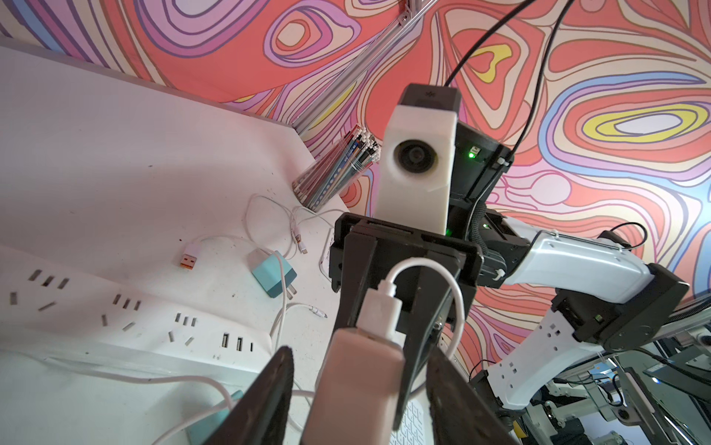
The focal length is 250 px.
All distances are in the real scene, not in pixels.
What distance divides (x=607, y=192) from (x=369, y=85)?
0.683m

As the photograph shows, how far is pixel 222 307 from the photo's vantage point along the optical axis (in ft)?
0.857

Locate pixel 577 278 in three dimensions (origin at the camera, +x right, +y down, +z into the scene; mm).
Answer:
(276, 70, 310)

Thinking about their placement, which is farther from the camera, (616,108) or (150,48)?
(616,108)

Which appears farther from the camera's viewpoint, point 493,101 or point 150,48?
point 493,101

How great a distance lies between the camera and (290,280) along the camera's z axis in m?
0.333

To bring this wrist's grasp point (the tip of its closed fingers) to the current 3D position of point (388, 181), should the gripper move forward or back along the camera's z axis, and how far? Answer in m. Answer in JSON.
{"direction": "forward", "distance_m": 0.060}

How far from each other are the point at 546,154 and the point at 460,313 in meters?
0.696

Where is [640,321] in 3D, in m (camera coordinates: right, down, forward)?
(0.371, 0.126, 0.323)

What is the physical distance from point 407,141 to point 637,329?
0.438 metres

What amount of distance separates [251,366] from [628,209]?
87.3 cm

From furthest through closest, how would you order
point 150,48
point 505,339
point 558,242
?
point 505,339 → point 150,48 → point 558,242

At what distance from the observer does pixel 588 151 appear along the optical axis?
619mm

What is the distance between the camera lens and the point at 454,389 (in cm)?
7.1

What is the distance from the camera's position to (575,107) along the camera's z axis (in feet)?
2.014

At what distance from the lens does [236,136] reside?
46.1 cm

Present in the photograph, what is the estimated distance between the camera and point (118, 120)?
0.281 meters

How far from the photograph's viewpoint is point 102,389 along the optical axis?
0.536 feet

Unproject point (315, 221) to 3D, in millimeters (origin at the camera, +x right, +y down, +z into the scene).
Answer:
(-90, 6, 534)

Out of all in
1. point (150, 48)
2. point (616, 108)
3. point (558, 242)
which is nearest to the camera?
point (558, 242)

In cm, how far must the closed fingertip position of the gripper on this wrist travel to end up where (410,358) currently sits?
3.7

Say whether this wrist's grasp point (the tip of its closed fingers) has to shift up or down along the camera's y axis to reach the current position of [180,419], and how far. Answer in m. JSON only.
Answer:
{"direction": "down", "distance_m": 0.091}

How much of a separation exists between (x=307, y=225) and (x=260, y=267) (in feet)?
0.637

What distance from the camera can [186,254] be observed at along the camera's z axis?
0.837 ft

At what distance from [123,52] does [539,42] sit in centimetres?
85.2

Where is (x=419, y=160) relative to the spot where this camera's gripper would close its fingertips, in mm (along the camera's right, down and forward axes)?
(36, -82, 48)

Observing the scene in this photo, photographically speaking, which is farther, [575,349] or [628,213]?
[628,213]
